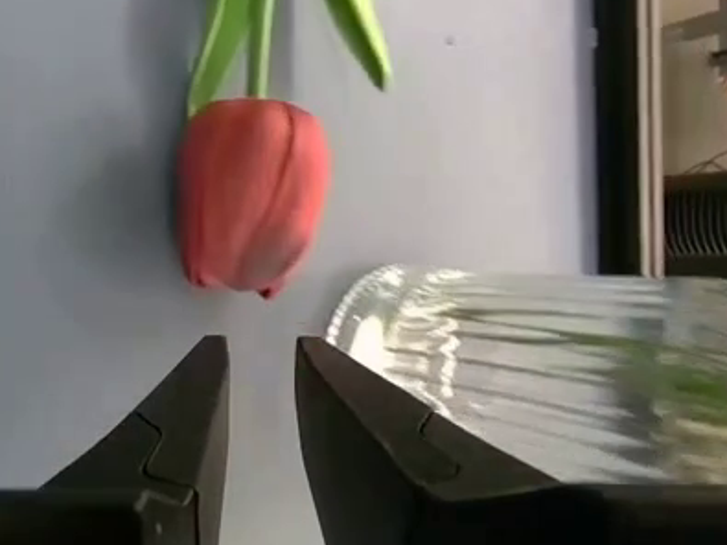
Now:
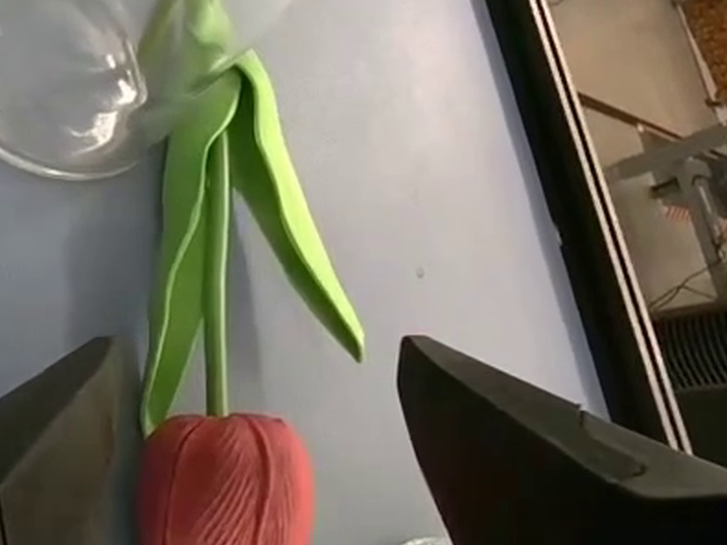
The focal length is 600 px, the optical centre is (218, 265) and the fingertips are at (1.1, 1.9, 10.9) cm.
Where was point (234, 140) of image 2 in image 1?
out of view
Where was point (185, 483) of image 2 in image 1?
[224, 146]
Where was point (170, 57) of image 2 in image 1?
out of view
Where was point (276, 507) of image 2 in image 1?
[296, 175]
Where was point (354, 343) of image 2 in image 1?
[380, 73]
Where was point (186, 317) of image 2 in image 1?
[234, 26]
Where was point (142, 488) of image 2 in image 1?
[184, 159]
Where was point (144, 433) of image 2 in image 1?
[188, 117]
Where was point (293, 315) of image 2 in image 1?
[326, 41]
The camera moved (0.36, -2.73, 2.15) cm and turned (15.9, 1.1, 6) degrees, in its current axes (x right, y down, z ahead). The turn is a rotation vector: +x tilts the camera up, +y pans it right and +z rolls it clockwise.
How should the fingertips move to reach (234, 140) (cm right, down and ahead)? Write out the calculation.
Same point in image 1: out of view, so can't triangulate
Estimated depth ≈ 14.3 cm
Right of the camera = (x − centre x) × depth / focal length = (234 − 218) × 14.3 / 600 = 0.4 cm
Down from the camera = (y − centre y) × depth / focal length = (140 − 265) × 14.3 / 600 = -3.0 cm
From the fingertips = (right, down, depth) − fingertips = (0.4, -3.0, 14.3) − (1.1, 1.9, 10.9) = (-0.7, -4.9, 3.4) cm
Between the fingers? no
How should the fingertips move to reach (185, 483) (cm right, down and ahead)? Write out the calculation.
Same point in image 1: (224, 146)
Lens distortion: small
Without the rotation = (224, 146) rotated by (-15.9, -1.1, -6) degrees = (209, 314)
Parallax in y = 314 − 483 = -169 px
Pixels from centre = 314 − 265 = 49 px
Depth = (focal length × move down − pixels from centre × move ahead) / parallax = (600 × (-2.73) − 49 × 2.15) / (-169) = (-1638 − 105.35) / (-169) = -1743.35 / (-169) = 10.3 cm
Right of the camera = (x − centre x) × depth / focal length = (185 − 218) × 10.3 / 600 = -0.6 cm
Down from the camera = (y − centre y) × depth / focal length = (483 − 265) × 10.3 / 600 = 3.7 cm
From the fingertips = (right, down, depth) − fingertips = (-0.6, 3.7, 10.3) − (1.1, 1.9, 10.9) = (-1.7, 1.8, -0.6) cm
Between the fingers? maybe
